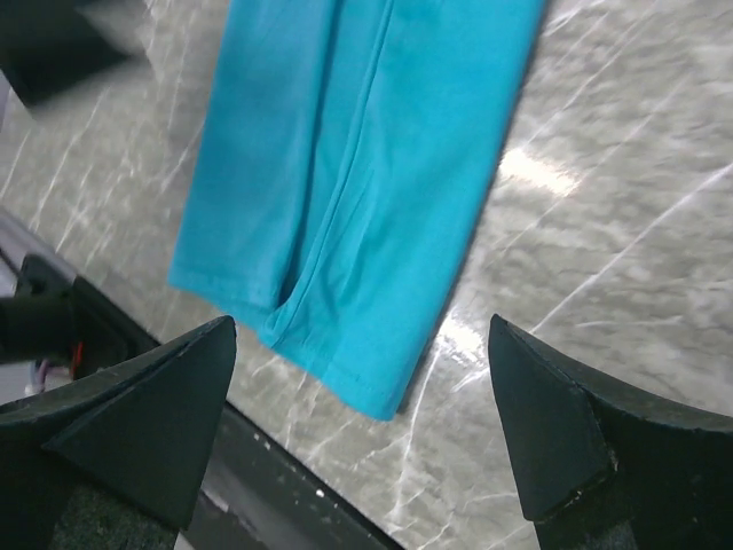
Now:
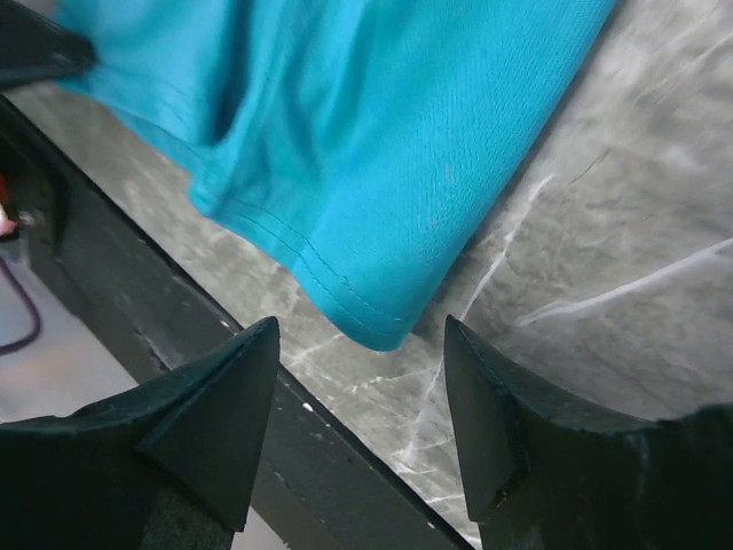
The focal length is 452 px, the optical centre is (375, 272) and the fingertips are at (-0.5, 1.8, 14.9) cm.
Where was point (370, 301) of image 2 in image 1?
[372, 386]
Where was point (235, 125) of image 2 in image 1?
[292, 295]
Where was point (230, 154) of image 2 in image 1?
[289, 309]
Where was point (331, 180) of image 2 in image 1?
[345, 322]
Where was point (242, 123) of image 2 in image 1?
[298, 291]
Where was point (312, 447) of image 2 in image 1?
[322, 532]
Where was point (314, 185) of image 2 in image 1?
[334, 326]
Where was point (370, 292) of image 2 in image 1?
[372, 381]
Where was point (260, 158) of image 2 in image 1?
[305, 312]
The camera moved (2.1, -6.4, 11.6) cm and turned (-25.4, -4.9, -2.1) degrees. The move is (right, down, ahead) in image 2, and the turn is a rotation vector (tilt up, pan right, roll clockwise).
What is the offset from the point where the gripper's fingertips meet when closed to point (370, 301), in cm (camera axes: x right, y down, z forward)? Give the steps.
In image 1: (372, 386)
Lens distortion: small
Without the rotation = (372, 386) rotated by (25.4, 4.9, 2.1) degrees = (411, 183)
Parallax in y = 183 - 301 = -118 px
Pixels from centre = 183 - 272 = -89 px
Depth = (focal length * move down - pixels from centre * move ahead) / parallax = (452 * (-6.4) - (-89) * 11.6) / (-118) = (-2892.8 - (-1032.4)) / (-118) = -1860.4 / (-118) = 15.8 cm
Right of the camera = (x - centre x) * depth / focal length = (370 - 375) * 15.8 / 452 = -0.2 cm
Down from the camera = (y - centre y) * depth / focal length = (301 - 272) * 15.8 / 452 = 1.0 cm
Offset = (right, down, depth) - fingertips = (-0.2, 1.0, 15.8) - (-0.5, 1.8, 14.9) = (0.3, -0.8, 0.9) cm
Would the fingertips close on that exact spot? maybe
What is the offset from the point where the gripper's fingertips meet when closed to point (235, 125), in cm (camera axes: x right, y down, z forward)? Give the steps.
In image 1: (292, 295)
Lens distortion: small
Without the rotation = (292, 295) rotated by (25.4, 4.9, 2.1) degrees = (330, 83)
Parallax in x = 330 - 235 = 95 px
Pixels from centre = 330 - 375 = -45 px
Depth = (focal length * move right - pixels from centre * move ahead) / parallax = (452 * 2.1 - (-45) * 11.6) / 95 = (949.2 - (-522)) / 95 = 1471.2 / 95 = 15.5 cm
Right of the camera = (x - centre x) * depth / focal length = (235 - 375) * 15.5 / 452 = -4.8 cm
Down from the camera = (y - centre y) * depth / focal length = (125 - 272) * 15.5 / 452 = -5.0 cm
Offset = (right, down, depth) - fingertips = (-4.8, -5.0, 15.5) - (-0.5, 1.8, 14.9) = (-4.3, -6.8, 0.6) cm
Would the fingertips close on that exact spot? no
